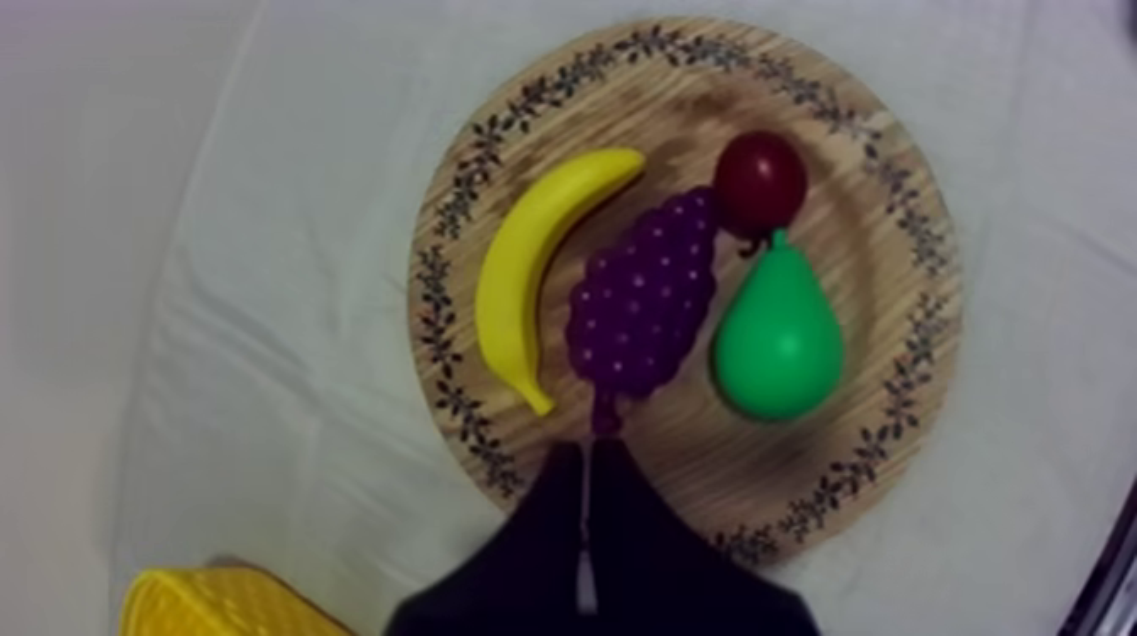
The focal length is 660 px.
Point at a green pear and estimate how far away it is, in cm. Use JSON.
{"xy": [779, 347], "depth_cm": 29.3}
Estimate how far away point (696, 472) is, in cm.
36.4
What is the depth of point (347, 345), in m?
0.43
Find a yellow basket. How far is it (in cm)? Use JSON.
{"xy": [207, 601], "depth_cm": 35.1}
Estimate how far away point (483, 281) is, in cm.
36.3
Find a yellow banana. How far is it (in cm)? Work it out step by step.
Position in the image: (589, 178)
Opposite edges: (501, 379), (586, 153)
Size in the image = √((586 - 501)² + (379 - 153)²) = 241 px
Real size ≈ 13.6 cm
Distance from the camera = focal length × real size / size in the image = 660 × 13.6 / 241 = 37.2 cm
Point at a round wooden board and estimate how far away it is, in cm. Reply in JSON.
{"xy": [657, 87], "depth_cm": 36.5}
